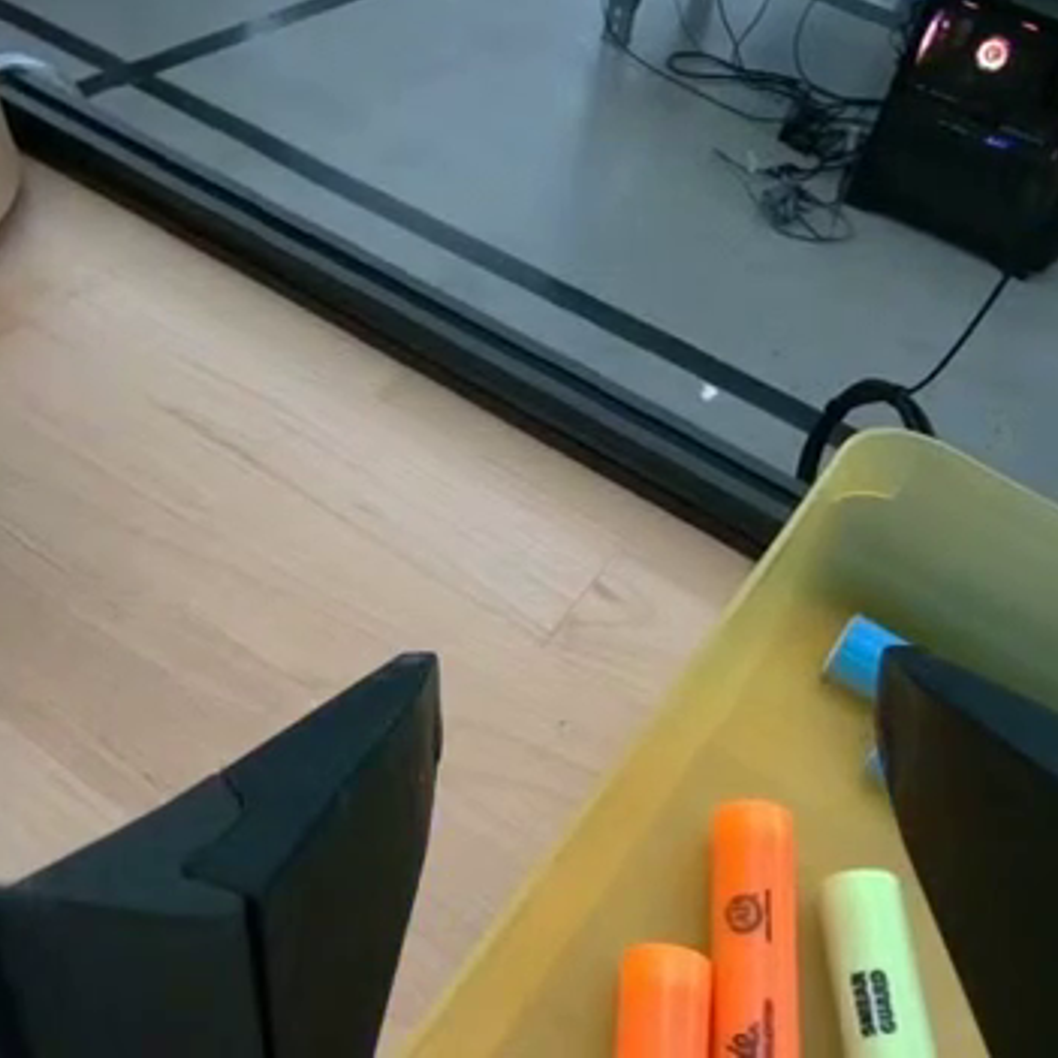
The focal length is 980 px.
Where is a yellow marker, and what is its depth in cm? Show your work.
Position in the image: (863, 908)
Edge pixels: (831, 974), (911, 960)
Size in pixels = √((911 − 831)² + (974 − 960)²) = 81 px
Real size ≈ 1.6 cm
Distance from the camera = focal length × real size ÷ size in pixels = 980 × 1.6 ÷ 81 = 19.4 cm
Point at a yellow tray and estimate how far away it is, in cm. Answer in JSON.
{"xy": [923, 547], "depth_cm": 24.7}
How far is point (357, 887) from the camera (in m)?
0.076
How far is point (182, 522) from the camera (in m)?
0.262
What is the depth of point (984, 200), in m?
2.063
